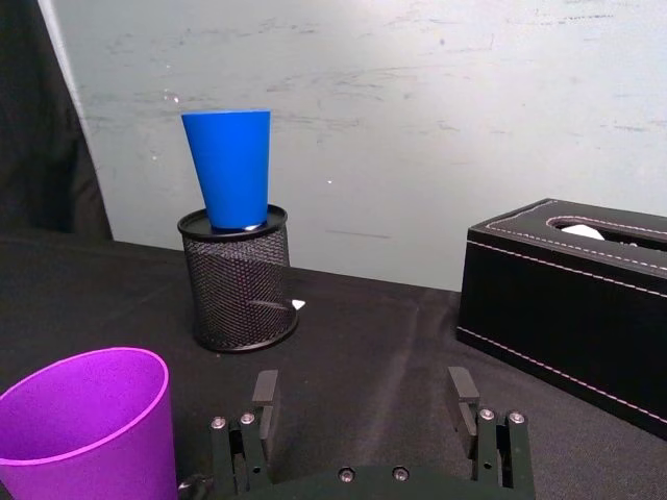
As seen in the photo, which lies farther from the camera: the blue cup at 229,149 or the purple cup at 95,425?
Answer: blue cup
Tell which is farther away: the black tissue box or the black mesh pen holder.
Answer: black mesh pen holder
